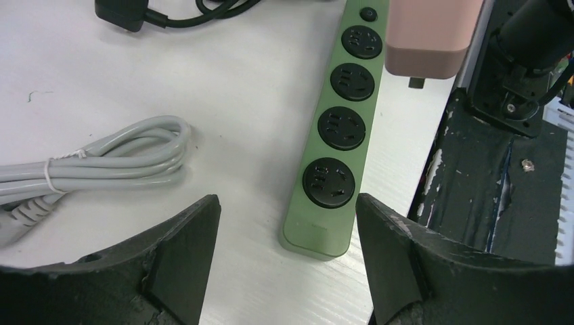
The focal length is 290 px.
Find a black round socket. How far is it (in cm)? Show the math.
Pixel: (327, 175)
Opposite edges: (302, 183), (355, 183)
Size in pixels = 355 - 302 = 53 px
Real size ≈ 3.6 cm
Depth = focal length * real size / size in pixels = 290 * 3.6 / 53 = 19.7 cm
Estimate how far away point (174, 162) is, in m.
0.198
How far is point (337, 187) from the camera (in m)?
0.200
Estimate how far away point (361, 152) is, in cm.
21.5
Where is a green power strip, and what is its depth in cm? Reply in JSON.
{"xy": [319, 219], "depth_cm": 19.2}
